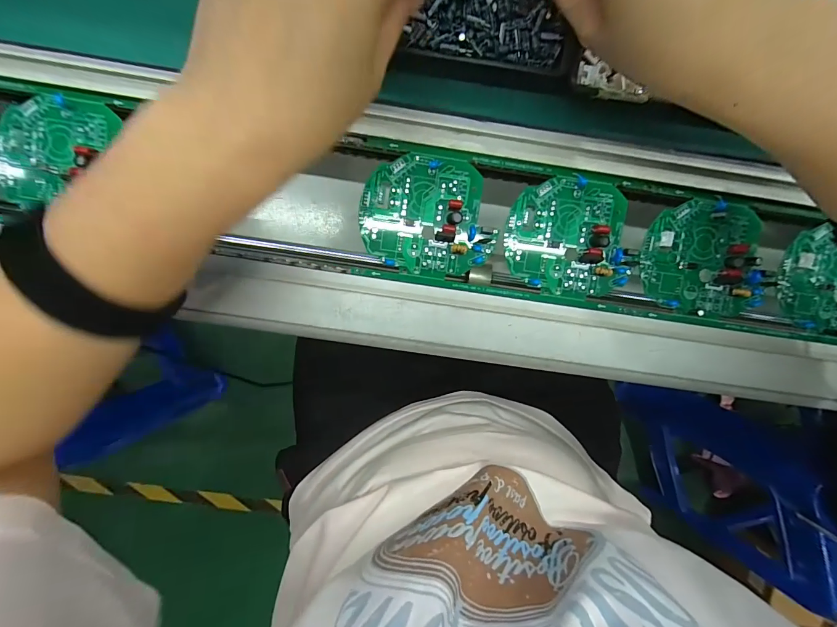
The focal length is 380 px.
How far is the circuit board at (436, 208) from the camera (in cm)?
26.5
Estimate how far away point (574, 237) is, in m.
0.265
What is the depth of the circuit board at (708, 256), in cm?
27.4
